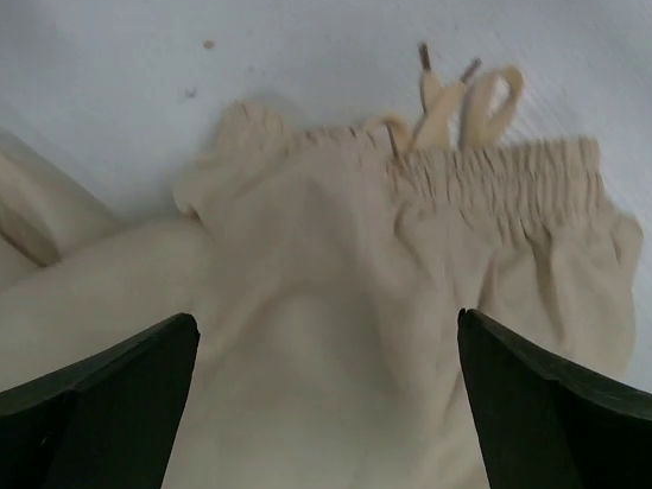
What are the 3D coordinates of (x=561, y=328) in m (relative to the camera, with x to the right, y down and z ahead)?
(0.108, 0.038, 0.209)

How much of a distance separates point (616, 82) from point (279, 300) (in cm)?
20.1

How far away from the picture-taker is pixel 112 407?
0.10 m

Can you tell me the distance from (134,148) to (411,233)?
155 mm

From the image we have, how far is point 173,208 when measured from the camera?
0.26 m

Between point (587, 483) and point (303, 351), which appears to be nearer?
point (587, 483)

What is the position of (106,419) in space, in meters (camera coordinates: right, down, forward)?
(-0.044, 0.035, 0.093)

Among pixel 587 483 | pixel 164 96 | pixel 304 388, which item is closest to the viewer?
pixel 587 483

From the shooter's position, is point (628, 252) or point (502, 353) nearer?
point (502, 353)

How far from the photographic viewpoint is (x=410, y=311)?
0.19 meters

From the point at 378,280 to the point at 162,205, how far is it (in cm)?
13.2

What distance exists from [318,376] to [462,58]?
0.17 metres

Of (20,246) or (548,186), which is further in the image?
(20,246)

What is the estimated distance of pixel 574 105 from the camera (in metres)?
0.24

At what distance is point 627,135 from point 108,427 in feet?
0.86

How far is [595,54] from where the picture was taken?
232 millimetres

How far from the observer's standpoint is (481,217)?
0.21 m

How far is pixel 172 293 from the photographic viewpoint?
218 millimetres

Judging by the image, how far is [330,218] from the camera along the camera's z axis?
20.0 cm

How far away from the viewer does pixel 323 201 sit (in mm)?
203

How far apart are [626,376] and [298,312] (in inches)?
7.58

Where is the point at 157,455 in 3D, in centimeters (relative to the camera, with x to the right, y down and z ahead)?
(-4.2, 5.3, 11.7)

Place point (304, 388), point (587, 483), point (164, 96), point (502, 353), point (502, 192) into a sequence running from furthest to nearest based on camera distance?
point (164, 96)
point (502, 192)
point (304, 388)
point (502, 353)
point (587, 483)
